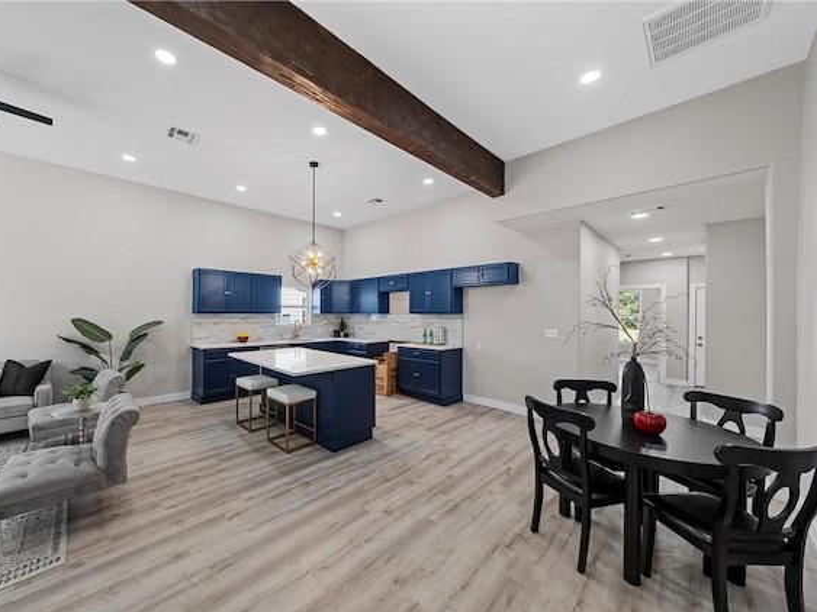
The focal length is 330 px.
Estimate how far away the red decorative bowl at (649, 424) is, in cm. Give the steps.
Edge pixels: (632, 423), (667, 423)
Physical span ≈ 21.1 cm
Span in the image = 667 − 632 = 35 px
Depth = focal length × physical span ÷ span in the image = 330 × 21.1 ÷ 35 = 198.9 cm
